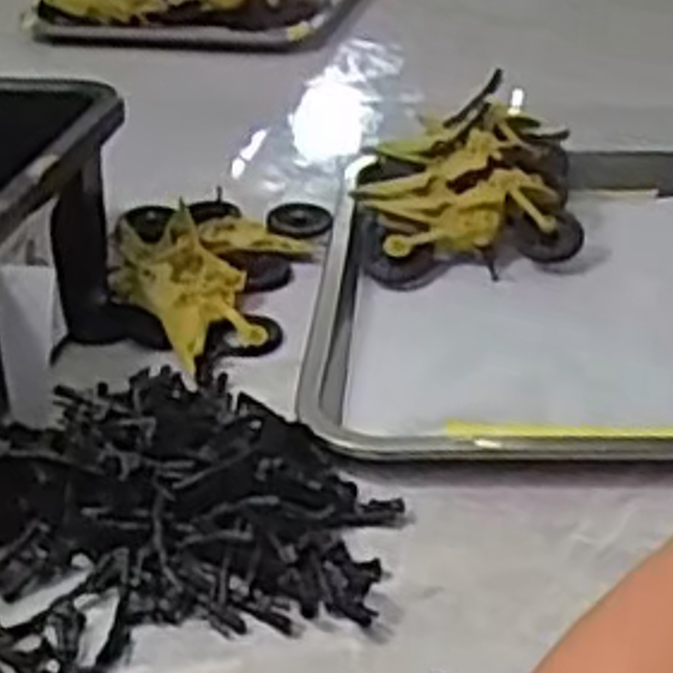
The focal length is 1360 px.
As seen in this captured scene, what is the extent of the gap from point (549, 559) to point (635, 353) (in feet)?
0.571

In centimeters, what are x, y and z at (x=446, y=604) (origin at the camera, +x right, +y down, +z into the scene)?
(4.1, 9.9, 50.6)

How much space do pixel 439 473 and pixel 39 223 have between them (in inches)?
8.97

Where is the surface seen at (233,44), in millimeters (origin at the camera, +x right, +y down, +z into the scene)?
(-90, -255, 1191)

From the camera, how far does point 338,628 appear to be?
49.7 cm

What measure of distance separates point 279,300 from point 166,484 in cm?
21.4

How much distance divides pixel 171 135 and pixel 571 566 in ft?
2.775

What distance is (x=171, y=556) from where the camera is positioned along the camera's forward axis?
52.6 centimetres

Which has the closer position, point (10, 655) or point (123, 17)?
point (10, 655)

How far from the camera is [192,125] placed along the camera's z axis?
127.2cm

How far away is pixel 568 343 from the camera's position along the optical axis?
68.6cm

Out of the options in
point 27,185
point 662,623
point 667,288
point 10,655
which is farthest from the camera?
point 667,288

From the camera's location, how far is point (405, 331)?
69.1 centimetres

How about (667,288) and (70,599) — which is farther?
(667,288)

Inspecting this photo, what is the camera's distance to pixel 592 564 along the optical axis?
528mm

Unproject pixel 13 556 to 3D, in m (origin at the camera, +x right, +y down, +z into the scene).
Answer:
(-0.123, 0.084, 0.538)

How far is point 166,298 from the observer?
2.296ft

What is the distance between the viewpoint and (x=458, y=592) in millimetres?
511

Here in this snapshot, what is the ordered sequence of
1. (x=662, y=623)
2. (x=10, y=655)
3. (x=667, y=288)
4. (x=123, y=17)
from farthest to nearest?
(x=123, y=17) → (x=667, y=288) → (x=10, y=655) → (x=662, y=623)

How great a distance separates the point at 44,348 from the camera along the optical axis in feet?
1.967

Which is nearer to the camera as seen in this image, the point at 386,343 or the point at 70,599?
the point at 70,599

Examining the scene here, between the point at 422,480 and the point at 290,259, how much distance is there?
9.66 inches

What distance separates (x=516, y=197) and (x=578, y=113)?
304 millimetres
